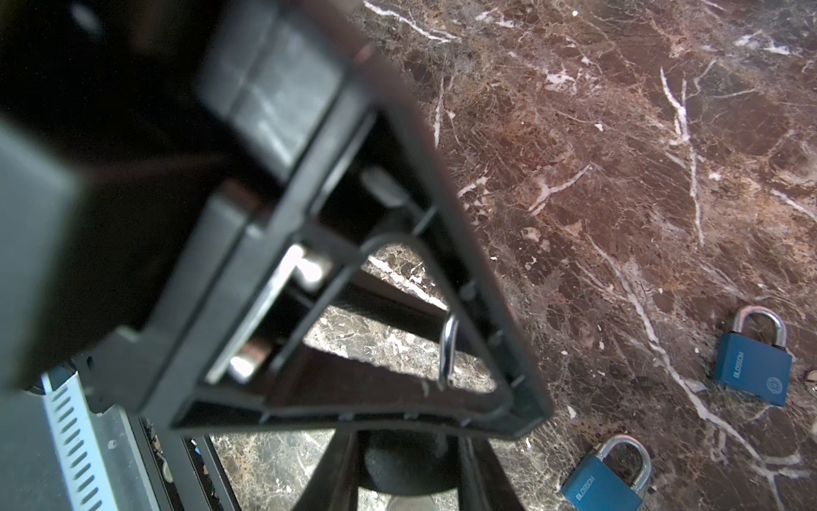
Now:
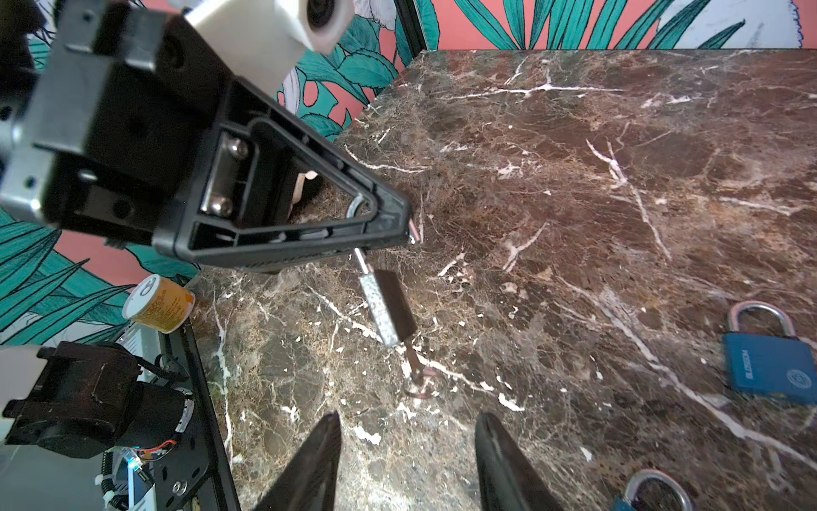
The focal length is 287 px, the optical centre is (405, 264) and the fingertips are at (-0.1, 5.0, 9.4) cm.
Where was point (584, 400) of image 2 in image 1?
[582, 365]
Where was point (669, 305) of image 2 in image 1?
[685, 292]
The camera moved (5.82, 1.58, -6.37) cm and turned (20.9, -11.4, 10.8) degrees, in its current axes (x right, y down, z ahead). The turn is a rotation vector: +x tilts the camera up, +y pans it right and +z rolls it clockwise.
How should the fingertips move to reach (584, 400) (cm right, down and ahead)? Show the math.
Same point in image 1: (582, 365)
Lens distortion: small
Without the rotation = (582, 365) rotated by (-20.9, 11.4, -10.8) degrees = (769, 482)
Disparity in x = 769 - 584 = 185 px
Pixels from centre = 769 - 405 = 364 px
Depth = (focal length · move right - pixels from centre · move ahead) / disparity = (287 · 5.82 - 364 · (-6.37)) / 185 = (1670.34 - (-2318.68)) / 185 = 3989.02 / 185 = 21.6 cm
Right of the camera ≈ 13.6 cm
Down from the camera ≈ 9.5 cm
Offset = (right, down, depth) - fingertips = (13.6, 9.5, 21.6) - (-0.1, 5.0, 9.4) = (13.7, 4.5, 12.2) cm
Would the fingertips close on that exact spot? no
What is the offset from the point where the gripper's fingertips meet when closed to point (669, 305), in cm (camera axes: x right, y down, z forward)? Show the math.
Same point in image 1: (685, 292)
Lens distortion: small
Without the rotation = (685, 292) rotated by (-20.9, 11.4, -10.8) degrees = (872, 348)
Disparity in x = 872 - 669 = 203 px
Pixels from centre = 872 - 405 = 467 px
Depth = (focal length · move right - pixels from centre · move ahead) / disparity = (287 · 5.82 - 467 · (-6.37)) / 203 = (1670.34 - (-2974.79)) / 203 = 4645.13 / 203 = 22.9 cm
Right of the camera ≈ 21.2 cm
Down from the camera ≈ 3.0 cm
Offset = (right, down, depth) - fingertips = (21.2, 3.0, 22.9) - (-0.1, 5.0, 9.4) = (21.3, -2.0, 13.5) cm
Would the fingertips close on that exact spot? no
